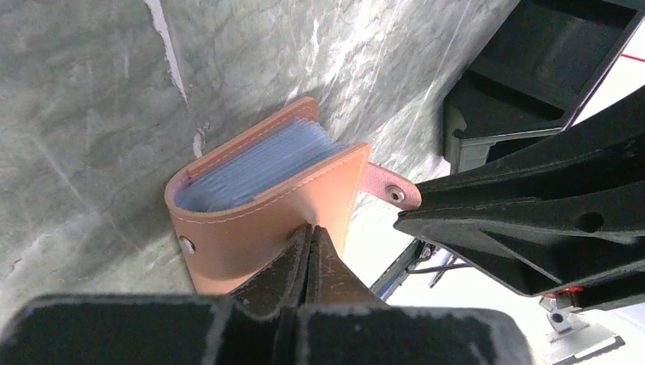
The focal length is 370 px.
> I'd like to know the distance between point (7, 237) and point (605, 221).
(A) 27 centimetres
(B) 57 centimetres
(C) 39 centimetres
(D) 18 centimetres
D
> Point (550, 169) is less than 30 centimetres from camera, true?
(A) No
(B) Yes
B
> How far is point (168, 267) from me, looking through this camera?
(A) 14 centimetres
(B) 7 centimetres
(C) 2 centimetres
(D) 3 centimetres
A
> is point (605, 221) closer than 5 centimetres to the camera
(A) Yes
(B) No
B
> checking depth order, point (417, 75) or point (7, 237) nearer the camera?
(A) point (417, 75)
(B) point (7, 237)
B
> Any idea how far point (168, 267) is from point (550, 169)?
(A) 16 centimetres
(B) 54 centimetres
(C) 24 centimetres
(D) 36 centimetres
A
